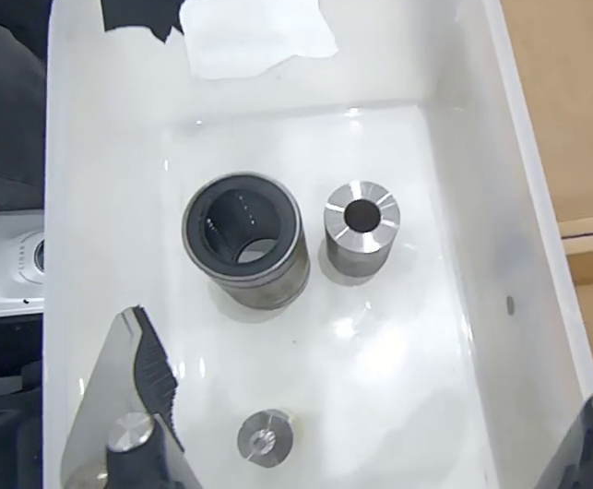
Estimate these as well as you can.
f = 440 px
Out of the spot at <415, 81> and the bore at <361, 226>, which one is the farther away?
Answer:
The spot at <415, 81>
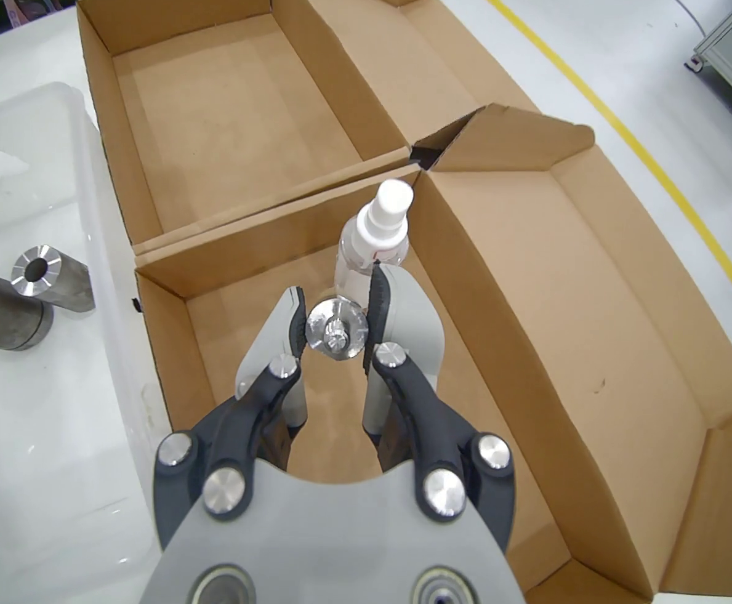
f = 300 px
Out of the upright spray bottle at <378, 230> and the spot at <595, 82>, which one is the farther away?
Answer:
The spot at <595, 82>
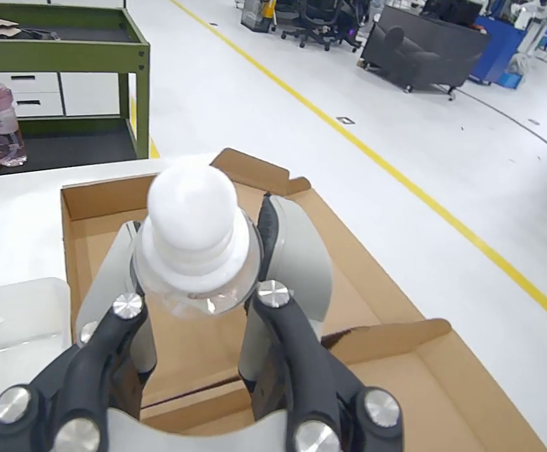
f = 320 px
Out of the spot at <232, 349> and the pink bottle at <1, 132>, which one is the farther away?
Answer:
The pink bottle at <1, 132>
